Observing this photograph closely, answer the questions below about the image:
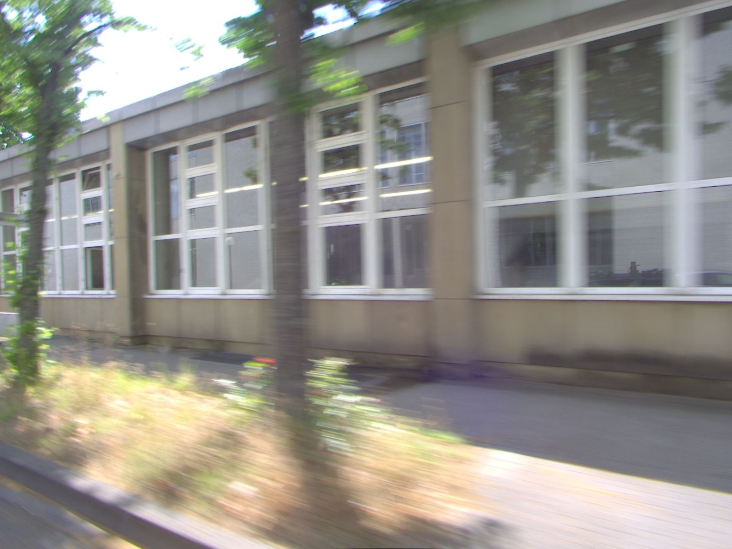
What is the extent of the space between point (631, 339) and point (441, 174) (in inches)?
119

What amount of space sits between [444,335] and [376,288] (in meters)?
1.57

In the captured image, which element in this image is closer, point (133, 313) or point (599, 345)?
point (599, 345)

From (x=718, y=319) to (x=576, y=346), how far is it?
146 centimetres

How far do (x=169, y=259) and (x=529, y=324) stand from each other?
8406 mm

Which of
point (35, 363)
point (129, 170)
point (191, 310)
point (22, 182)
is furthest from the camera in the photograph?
point (22, 182)

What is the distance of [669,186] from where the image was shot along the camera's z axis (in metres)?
4.99

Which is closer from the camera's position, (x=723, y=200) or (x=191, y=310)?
(x=723, y=200)

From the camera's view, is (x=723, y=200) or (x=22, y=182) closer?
(x=723, y=200)

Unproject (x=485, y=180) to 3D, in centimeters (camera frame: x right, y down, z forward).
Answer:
(165, -124, 616)

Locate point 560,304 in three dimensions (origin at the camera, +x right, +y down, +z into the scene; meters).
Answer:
(2.43, 0.36, 5.49)

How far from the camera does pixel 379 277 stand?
714cm

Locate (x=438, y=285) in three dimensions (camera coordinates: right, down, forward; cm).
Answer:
(99, 15, 601)

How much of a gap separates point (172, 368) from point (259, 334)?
1.56 metres

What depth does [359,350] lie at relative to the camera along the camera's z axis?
7113 mm

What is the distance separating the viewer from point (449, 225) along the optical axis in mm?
5928

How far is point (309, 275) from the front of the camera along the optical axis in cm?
345

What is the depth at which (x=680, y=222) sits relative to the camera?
4.94 meters

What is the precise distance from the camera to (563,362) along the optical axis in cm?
545

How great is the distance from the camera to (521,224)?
6448 millimetres

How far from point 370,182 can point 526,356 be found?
3.46m

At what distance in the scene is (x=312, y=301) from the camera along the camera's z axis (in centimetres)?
347

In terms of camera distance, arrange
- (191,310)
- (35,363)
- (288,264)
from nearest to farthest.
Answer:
(288,264) < (35,363) < (191,310)
